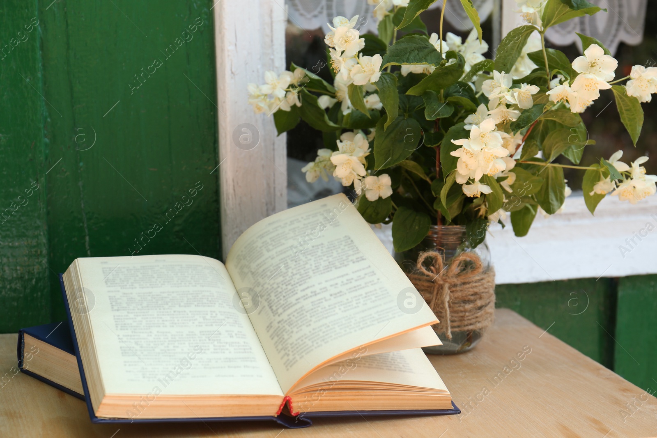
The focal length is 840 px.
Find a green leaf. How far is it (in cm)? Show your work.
Pixel: (441, 75)
Edges: (407, 94), (464, 59)
Apparent size = sqrt((464 - 407)^2 + (94 - 59)^2) = 67 px
Actual size: about 4.9 cm
Distance = focal length * actual size / apparent size = 840 * 4.9 / 67 = 61.4 cm
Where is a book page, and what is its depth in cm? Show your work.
Pixel: (320, 285)
Edges: (234, 246), (437, 342)
Apparent size = sqrt((437 - 234)^2 + (342 - 246)^2) = 225 px
Actual size: about 16.7 cm
Distance = focal length * actual size / apparent size = 840 * 16.7 / 225 = 62.3 cm
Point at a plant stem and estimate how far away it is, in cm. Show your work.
Pixel: (558, 165)
Edges: (518, 161), (597, 169)
Apparent size = sqrt((597 - 518)^2 + (169 - 161)^2) = 79 px
Actual size: about 6.1 cm
Distance = focal length * actual size / apparent size = 840 * 6.1 / 79 = 64.9 cm
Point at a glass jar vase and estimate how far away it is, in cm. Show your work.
Pixel: (453, 285)
Edges: (437, 225), (469, 349)
Apparent size = sqrt((469 - 437)^2 + (349 - 225)^2) = 128 px
Actual size: about 10.4 cm
Distance = focal length * actual size / apparent size = 840 * 10.4 / 128 = 68.2 cm
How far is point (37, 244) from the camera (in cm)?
76.5
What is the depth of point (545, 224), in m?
0.900
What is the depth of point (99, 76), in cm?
76.3
